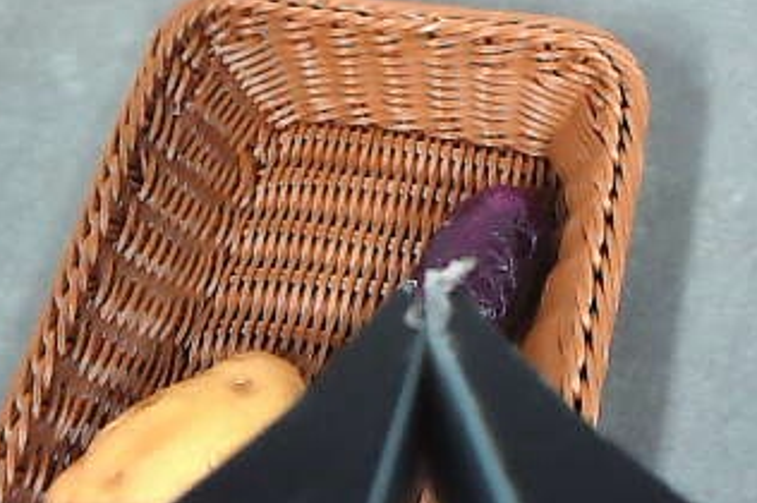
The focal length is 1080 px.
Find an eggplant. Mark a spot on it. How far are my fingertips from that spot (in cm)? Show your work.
Where the fingertips would meet: pixel (439, 310), depth ~ 13.4 cm
Eggplant: pixel (485, 243), depth ~ 38.5 cm
Ahead = object depth - fingertip depth = 38.5 - 13.4 = 25.1 cm
Right of the fingertips ~ 1.6 cm
Down from the fingertips ~ 2.5 cm
Total distance = sqrt(ahead**2 + right**2 + down**2) = sqrt(25.1**2 + 1.6**2 + 2.5**2) = 25.3 cm
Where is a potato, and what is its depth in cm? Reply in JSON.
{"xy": [173, 437], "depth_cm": 34.7}
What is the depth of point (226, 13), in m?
0.428
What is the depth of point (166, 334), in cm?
41.7
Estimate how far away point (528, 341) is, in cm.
39.8
